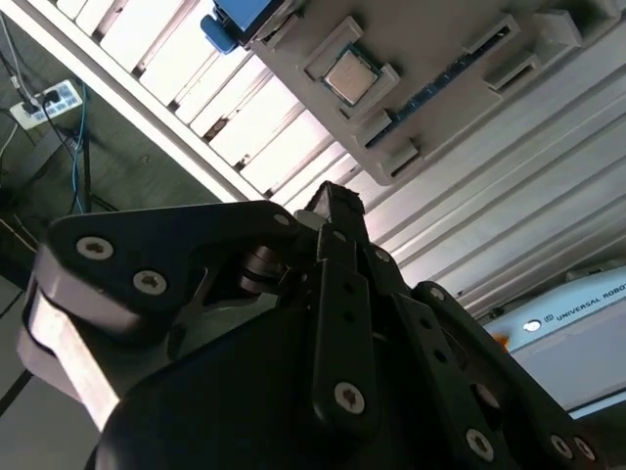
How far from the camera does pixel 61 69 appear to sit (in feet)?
3.742

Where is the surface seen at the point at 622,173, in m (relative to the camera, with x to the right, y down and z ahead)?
(0.298, -0.057, 0.367)

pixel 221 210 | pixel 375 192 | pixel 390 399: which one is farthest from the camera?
pixel 375 192

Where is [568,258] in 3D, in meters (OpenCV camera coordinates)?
(0.280, 0.027, 0.418)

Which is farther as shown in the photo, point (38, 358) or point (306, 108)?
point (306, 108)

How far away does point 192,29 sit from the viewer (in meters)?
0.319

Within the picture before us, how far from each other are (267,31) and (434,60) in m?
0.162

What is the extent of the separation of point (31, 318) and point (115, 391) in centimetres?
3.1

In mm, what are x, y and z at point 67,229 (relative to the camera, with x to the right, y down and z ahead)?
(-48, -1, 76)

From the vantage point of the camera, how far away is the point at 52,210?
136.7 cm

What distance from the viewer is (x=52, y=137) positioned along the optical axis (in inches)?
46.67

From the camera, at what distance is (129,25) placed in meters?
0.320

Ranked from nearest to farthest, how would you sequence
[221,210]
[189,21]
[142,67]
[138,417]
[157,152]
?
1. [138,417]
2. [221,210]
3. [189,21]
4. [142,67]
5. [157,152]

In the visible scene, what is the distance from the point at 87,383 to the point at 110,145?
1374 mm

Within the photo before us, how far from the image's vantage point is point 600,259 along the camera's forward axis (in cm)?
41.7

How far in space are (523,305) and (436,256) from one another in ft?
0.351

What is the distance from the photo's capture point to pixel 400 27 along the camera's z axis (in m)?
0.305

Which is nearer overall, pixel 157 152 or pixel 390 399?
pixel 390 399

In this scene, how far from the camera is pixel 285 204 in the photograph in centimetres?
40.1

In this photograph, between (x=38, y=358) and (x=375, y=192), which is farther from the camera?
(x=375, y=192)

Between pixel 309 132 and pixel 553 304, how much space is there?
31.0 centimetres

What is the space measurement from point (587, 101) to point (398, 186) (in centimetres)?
17.6

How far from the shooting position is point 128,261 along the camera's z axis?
7.7cm
